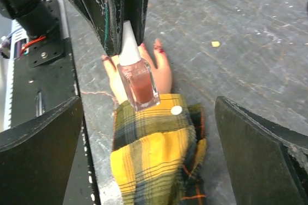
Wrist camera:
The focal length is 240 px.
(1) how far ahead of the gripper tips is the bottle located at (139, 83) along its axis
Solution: 1.9 cm.
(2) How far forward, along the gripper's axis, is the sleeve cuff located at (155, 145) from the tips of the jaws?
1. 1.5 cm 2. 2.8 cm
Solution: 1
